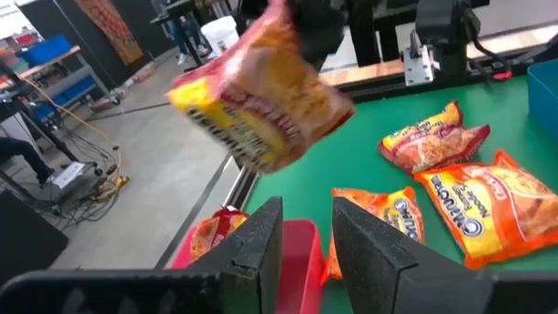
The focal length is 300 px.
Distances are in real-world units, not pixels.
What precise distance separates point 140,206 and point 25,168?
1921mm

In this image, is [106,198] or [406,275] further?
[106,198]

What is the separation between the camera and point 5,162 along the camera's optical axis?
2.774 meters

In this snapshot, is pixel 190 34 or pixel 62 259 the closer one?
pixel 62 259

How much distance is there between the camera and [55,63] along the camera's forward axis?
3.865m

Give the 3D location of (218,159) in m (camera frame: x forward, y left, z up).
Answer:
(2.376, 0.482, -0.022)

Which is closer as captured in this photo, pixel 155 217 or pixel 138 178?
pixel 155 217

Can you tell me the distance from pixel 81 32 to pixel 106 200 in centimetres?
369.8

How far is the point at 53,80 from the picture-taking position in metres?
4.109

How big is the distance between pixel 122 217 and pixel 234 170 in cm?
92.8

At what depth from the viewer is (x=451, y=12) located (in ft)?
1.525

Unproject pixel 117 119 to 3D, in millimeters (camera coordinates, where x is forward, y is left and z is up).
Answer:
(4174, 2285, 530)

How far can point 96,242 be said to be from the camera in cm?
208.8

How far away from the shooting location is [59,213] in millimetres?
2514

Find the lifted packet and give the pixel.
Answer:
(259,106)

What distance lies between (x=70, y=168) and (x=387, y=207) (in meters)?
3.402

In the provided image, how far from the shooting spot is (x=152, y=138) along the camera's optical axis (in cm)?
319.3

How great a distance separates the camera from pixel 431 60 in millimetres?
637
